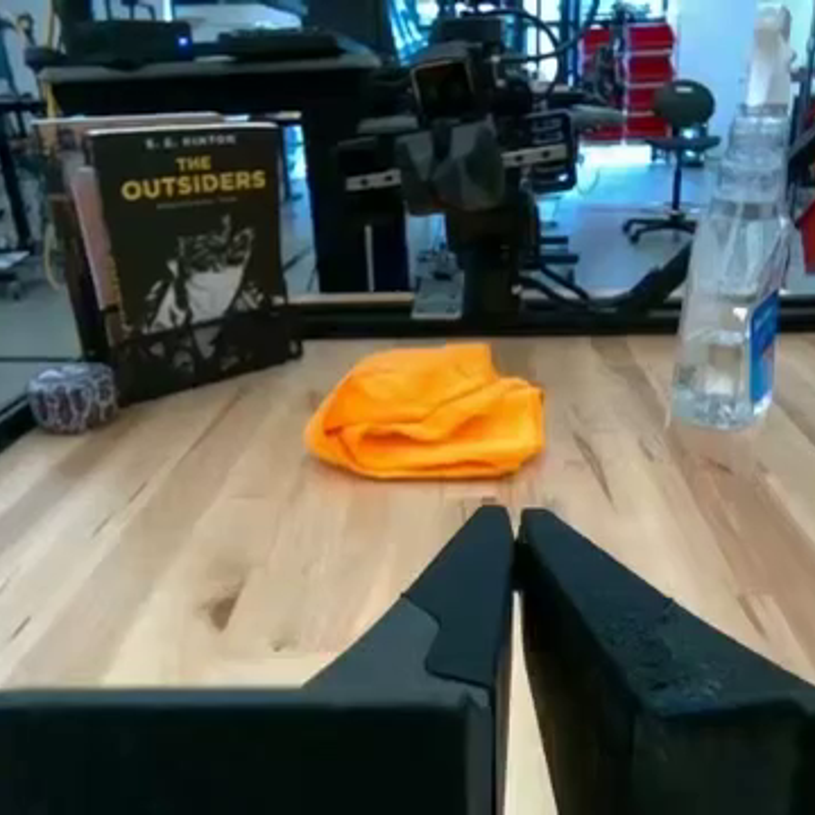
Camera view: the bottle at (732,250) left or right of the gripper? Right.
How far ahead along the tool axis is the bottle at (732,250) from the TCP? Roughly 35.9 centimeters.
